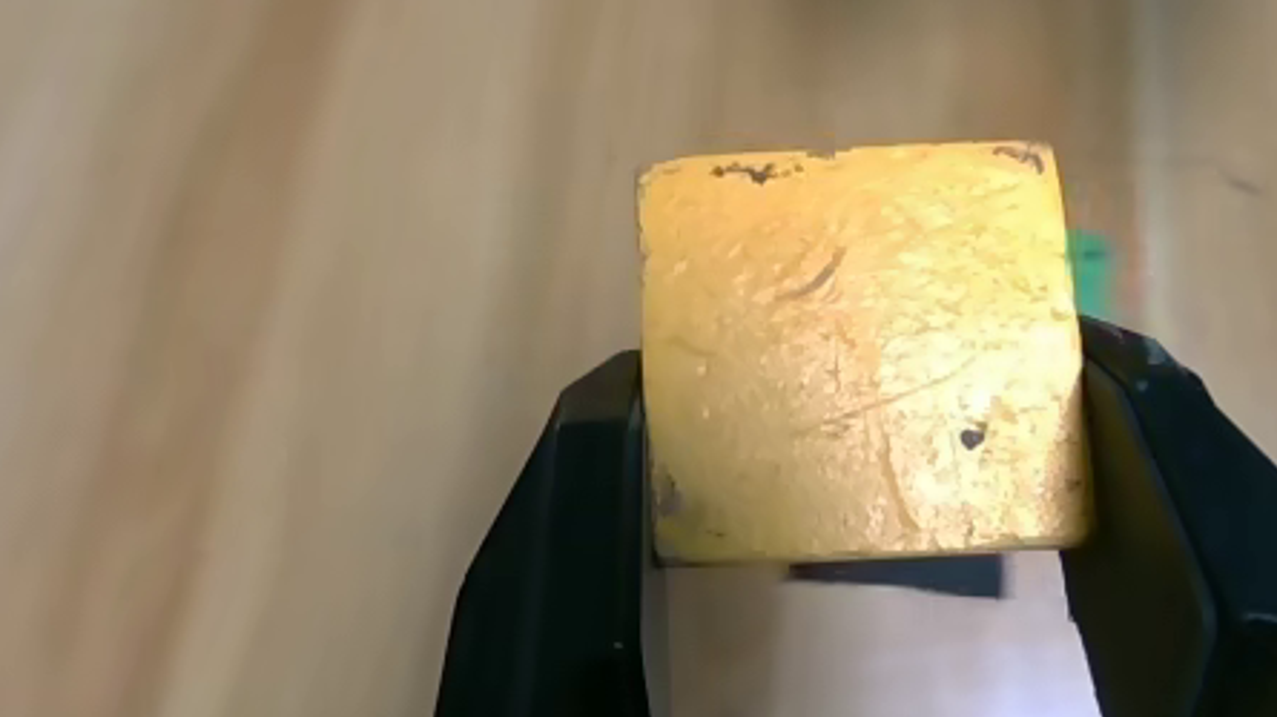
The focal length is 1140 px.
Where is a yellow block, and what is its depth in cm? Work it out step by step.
Location: (859, 334)
Opposite edges: (642, 363), (1078, 343)
Apparent size = sqrt((1078 - 642)^2 + (363 - 343)^2) = 436 px
Actual size: about 4.0 cm
Distance from the camera = focal length * actual size / apparent size = 1140 * 4.0 / 436 = 10.5 cm
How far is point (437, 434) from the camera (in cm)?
27.0
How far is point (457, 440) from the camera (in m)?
0.270
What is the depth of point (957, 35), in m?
0.309
